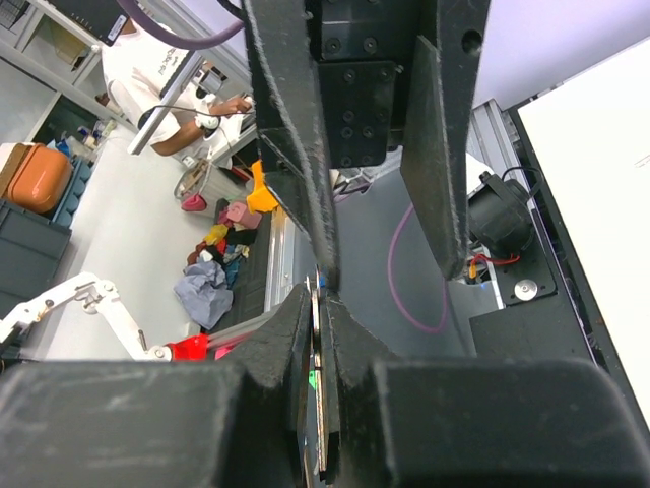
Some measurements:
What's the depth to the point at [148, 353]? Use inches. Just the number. 34
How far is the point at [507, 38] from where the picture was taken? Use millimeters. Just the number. 633
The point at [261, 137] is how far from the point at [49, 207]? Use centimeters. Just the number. 231
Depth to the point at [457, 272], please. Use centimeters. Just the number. 14
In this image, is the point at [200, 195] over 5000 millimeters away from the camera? No
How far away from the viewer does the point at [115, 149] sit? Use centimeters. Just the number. 250
